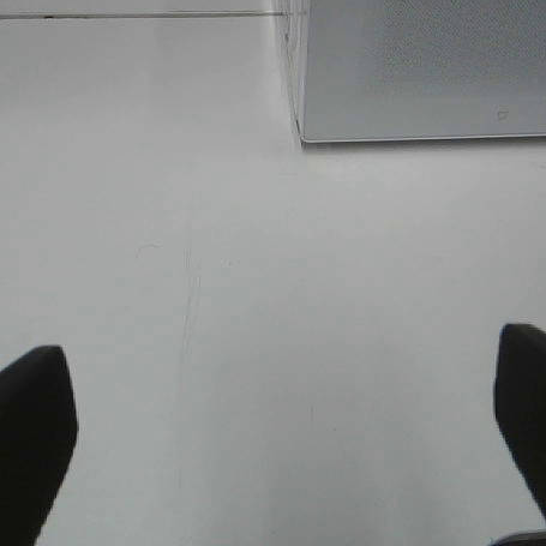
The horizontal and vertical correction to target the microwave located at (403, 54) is 0.097 m to the right and 0.037 m up.
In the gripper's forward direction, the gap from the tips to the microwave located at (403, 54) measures 0.376 m.
